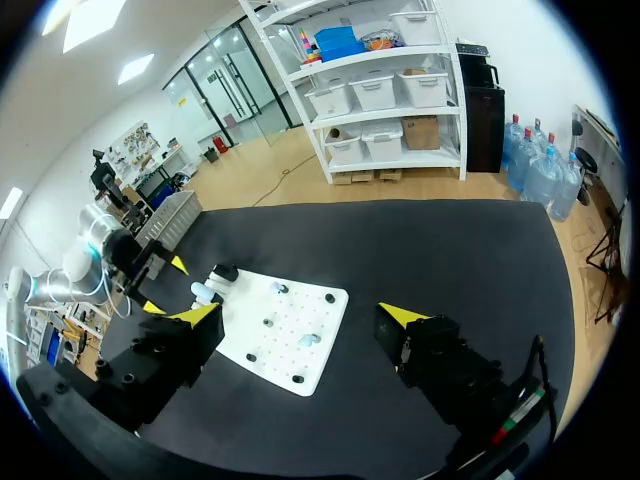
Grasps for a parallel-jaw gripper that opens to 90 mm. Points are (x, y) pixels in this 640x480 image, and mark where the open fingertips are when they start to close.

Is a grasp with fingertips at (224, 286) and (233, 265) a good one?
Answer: Yes

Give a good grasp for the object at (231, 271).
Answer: [[215, 277], [245, 269]]

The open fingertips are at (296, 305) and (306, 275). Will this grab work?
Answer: No

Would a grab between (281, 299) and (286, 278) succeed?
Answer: Yes

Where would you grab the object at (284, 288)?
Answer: [[275, 298], [284, 280]]

